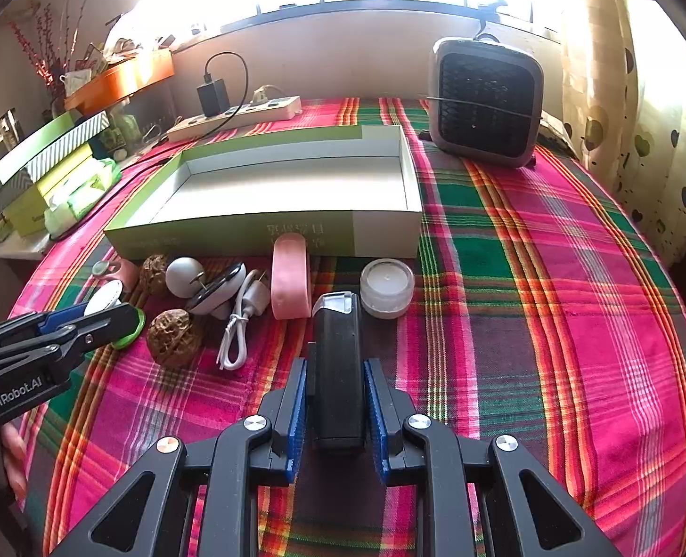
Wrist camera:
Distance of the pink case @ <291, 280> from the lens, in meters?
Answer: About 0.139 m
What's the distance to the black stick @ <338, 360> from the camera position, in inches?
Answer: About 4.1 in
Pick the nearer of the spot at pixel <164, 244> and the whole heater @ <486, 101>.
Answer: The spot at pixel <164, 244>
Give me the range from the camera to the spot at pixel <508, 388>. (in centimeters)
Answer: About 11.4 cm
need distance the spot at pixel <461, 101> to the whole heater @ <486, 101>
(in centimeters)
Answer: About 2.4 cm
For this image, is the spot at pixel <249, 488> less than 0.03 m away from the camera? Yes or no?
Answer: No
